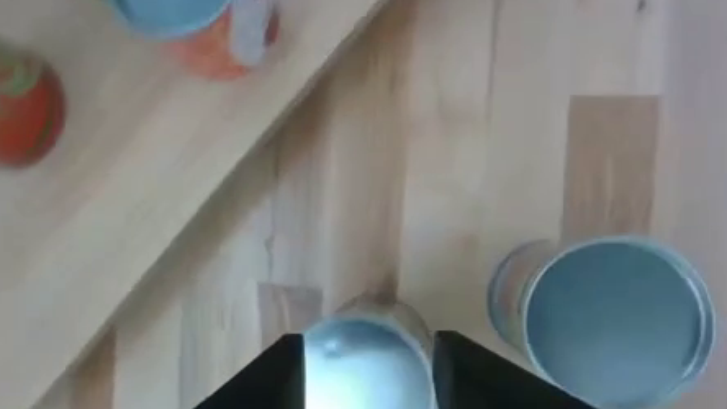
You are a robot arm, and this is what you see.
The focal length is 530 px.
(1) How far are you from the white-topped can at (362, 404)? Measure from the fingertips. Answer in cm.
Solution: 11.6 centimeters
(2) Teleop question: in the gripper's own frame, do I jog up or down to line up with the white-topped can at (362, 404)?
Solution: down
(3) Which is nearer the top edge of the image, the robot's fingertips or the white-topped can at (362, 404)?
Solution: the robot's fingertips
